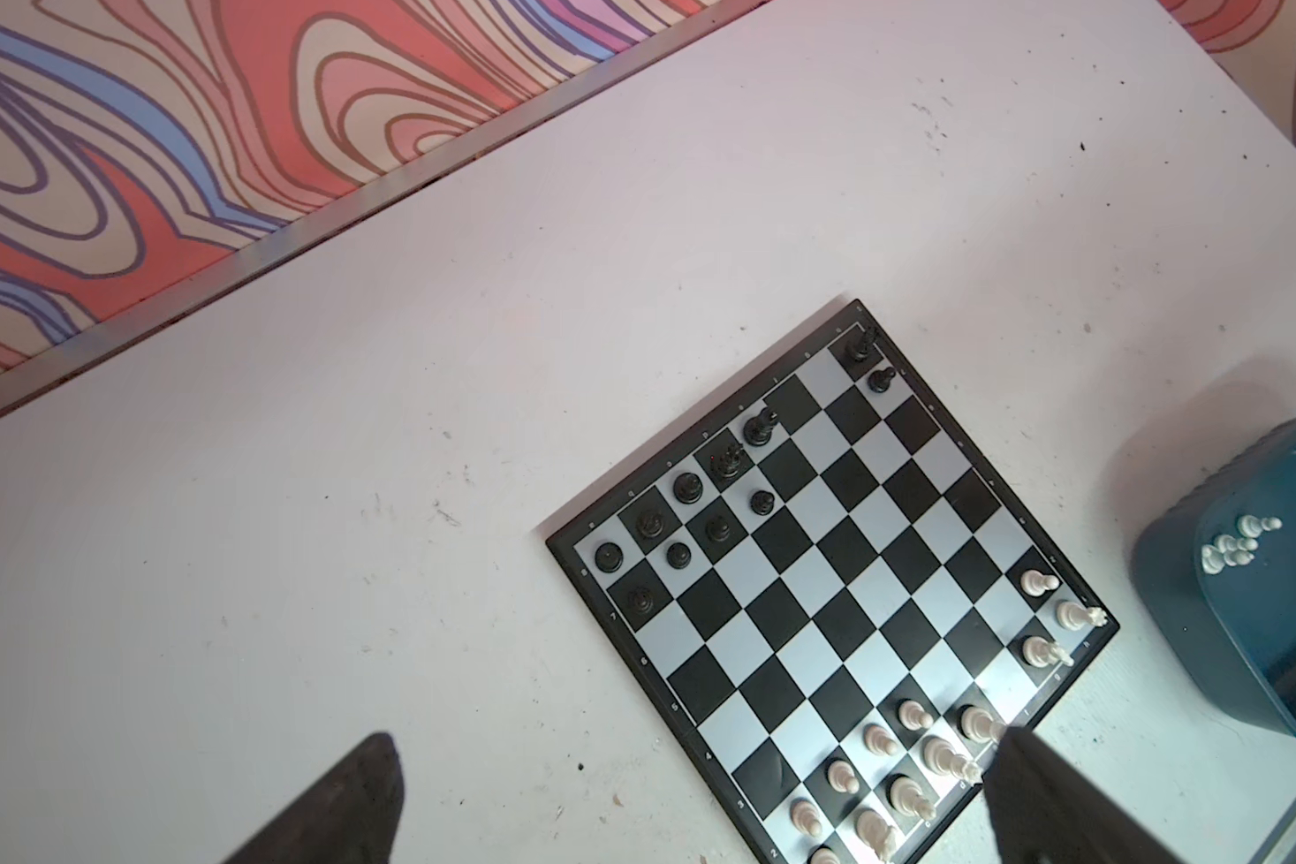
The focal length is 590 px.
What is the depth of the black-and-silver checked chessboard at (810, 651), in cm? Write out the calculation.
Actual size ≈ 27.7 cm
Opposite edges: (686, 750), (1011, 493)
Apparent size = √((1011 - 686)² + (750 - 493)²) = 414 px
Depth = focal length · actual size / apparent size = 590 · 27.7 / 414 = 39.5 cm
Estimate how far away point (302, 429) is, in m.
0.393
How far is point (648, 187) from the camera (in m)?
0.468
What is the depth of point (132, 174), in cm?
35.3
